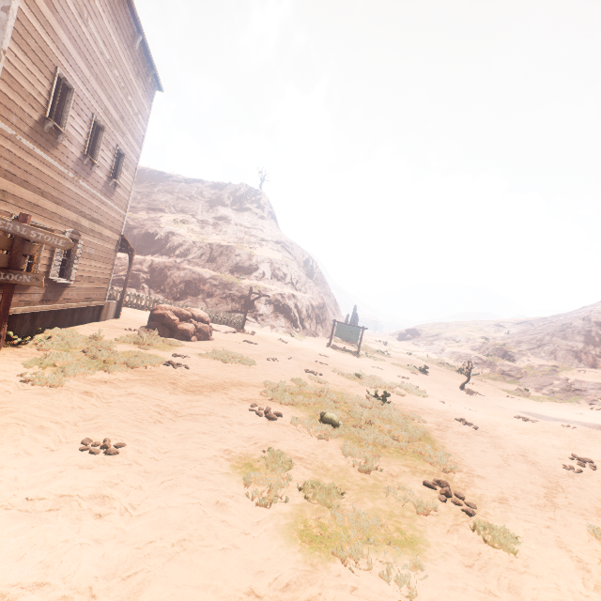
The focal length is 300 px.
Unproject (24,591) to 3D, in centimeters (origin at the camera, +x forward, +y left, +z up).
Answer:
(247, 227, -239)

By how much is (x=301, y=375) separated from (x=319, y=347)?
33.6ft

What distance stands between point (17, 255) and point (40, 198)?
284 centimetres

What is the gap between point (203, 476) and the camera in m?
4.44

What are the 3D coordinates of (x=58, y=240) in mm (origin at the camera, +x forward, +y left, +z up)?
(6242, 5023, 1239)

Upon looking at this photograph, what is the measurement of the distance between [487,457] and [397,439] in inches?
98.2

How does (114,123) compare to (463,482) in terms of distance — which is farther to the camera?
(114,123)

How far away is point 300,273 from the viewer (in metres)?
32.6

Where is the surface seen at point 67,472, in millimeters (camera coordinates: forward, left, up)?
(3881, 3014, -2225)

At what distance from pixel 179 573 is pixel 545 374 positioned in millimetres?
29885

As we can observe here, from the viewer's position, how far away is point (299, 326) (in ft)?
86.7

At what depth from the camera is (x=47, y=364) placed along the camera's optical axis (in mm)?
6906

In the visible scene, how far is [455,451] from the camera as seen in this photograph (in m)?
7.76

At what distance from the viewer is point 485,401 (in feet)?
50.0

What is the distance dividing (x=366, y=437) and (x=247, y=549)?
445 centimetres

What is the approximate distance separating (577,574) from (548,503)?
2194 millimetres

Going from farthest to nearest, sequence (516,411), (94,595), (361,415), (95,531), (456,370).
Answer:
(456,370) → (516,411) → (361,415) → (95,531) → (94,595)

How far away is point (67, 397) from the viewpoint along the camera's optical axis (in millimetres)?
5656

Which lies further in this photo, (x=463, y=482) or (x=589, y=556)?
(x=463, y=482)

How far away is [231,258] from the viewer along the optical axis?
97.2ft

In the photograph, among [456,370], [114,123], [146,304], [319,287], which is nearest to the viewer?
[114,123]

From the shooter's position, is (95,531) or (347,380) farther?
(347,380)

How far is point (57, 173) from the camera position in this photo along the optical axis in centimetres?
838
